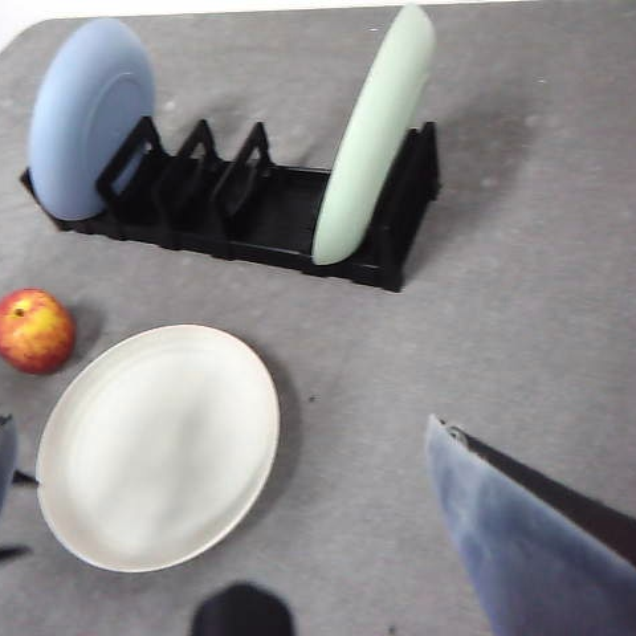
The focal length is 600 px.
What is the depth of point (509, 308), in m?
0.453
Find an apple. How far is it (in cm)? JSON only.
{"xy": [29, 325], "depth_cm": 52.3}
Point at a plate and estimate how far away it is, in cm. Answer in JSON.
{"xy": [159, 443], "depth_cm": 48.3}
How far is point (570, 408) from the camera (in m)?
0.398
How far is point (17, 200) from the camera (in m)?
0.740
